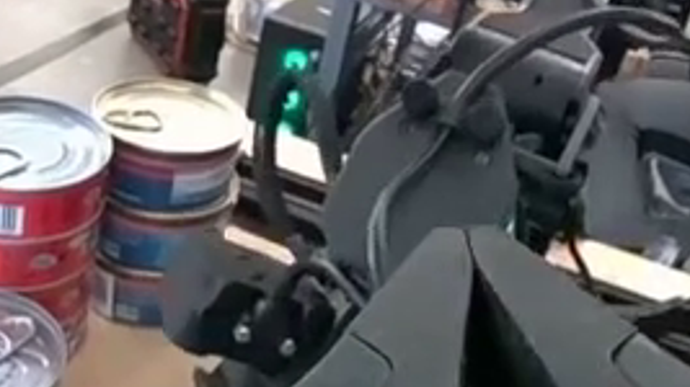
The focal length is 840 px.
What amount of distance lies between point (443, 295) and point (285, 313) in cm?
23.1

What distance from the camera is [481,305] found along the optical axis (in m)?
0.088

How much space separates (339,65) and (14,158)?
172.9cm

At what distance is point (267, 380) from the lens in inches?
12.92

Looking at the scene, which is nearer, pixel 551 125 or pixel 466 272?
pixel 466 272

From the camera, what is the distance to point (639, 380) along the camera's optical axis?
2.60 inches

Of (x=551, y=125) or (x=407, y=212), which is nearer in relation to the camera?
(x=407, y=212)

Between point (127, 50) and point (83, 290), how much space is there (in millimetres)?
2751

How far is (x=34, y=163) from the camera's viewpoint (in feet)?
1.354

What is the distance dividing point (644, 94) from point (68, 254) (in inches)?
76.91

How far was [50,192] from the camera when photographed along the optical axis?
402mm

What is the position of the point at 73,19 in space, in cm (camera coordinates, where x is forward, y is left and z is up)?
(317.1, 101.7, 66.1)

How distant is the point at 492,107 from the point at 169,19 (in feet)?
9.073

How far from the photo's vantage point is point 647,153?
7.059ft

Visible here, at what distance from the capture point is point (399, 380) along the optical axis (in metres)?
0.067

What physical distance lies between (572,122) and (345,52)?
1.770 metres

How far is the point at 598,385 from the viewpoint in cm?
6.6

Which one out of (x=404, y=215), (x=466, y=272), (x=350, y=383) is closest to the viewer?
(x=350, y=383)

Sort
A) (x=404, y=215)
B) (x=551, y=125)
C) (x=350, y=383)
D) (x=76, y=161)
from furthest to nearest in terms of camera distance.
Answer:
1. (x=76, y=161)
2. (x=551, y=125)
3. (x=404, y=215)
4. (x=350, y=383)

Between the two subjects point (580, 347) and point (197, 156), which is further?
point (197, 156)

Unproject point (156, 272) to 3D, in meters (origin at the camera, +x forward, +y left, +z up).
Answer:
(0.484, 0.105, -0.043)

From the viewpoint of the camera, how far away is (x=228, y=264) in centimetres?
31.7

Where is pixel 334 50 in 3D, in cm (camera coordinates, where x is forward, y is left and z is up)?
(208.9, 2.3, 36.2)
